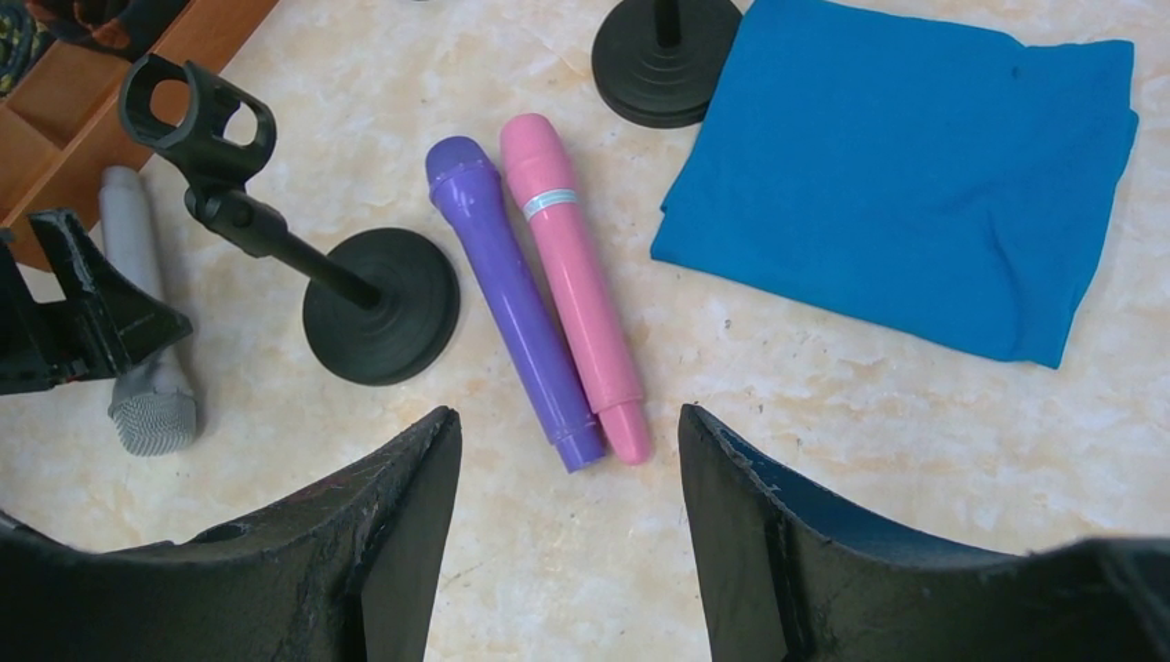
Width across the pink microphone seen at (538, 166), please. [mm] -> Around 34 mm across.
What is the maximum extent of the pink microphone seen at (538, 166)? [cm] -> 23.4 cm or so.
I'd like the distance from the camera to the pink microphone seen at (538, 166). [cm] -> I'd say 38.1 cm.
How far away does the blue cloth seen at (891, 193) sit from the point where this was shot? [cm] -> 36.3 cm from the camera.
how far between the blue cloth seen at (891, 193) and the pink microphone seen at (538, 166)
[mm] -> About 219 mm apart.
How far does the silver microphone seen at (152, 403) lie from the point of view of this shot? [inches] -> Depth: 15.2 in.
